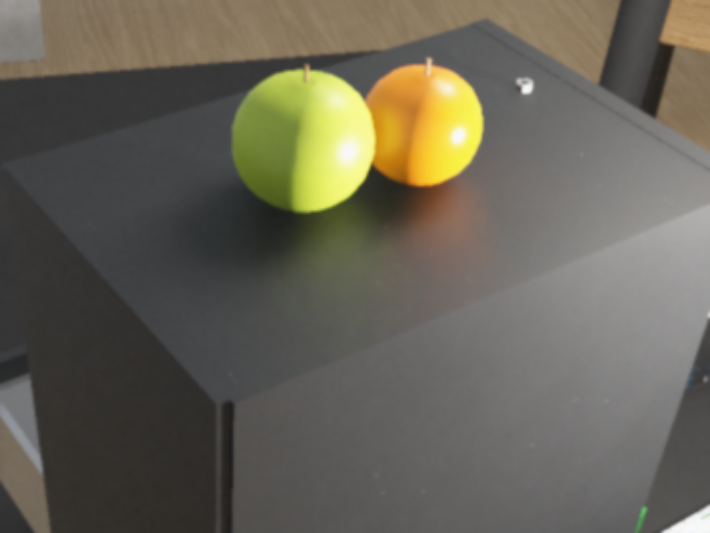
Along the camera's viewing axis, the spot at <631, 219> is 76.1 cm out.
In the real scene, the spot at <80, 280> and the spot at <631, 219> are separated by 32.5 cm, point to point.
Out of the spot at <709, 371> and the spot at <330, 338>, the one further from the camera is the spot at <709, 371>.
